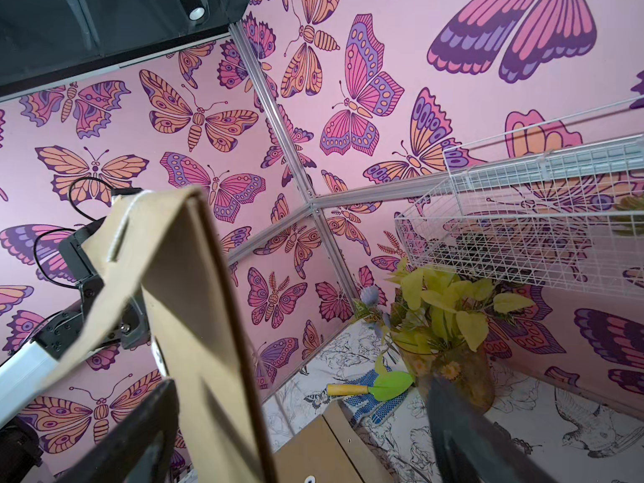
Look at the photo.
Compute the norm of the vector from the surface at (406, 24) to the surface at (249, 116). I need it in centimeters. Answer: They're about 53 cm apart.
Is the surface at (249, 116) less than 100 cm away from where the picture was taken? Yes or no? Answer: Yes.
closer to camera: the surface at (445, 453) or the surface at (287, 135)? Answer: Closer: the surface at (445, 453)
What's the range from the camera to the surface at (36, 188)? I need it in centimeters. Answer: 60 cm from the camera.
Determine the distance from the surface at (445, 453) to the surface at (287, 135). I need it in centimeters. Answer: 89 cm or so.
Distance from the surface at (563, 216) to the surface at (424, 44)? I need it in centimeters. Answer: I get 32 cm.
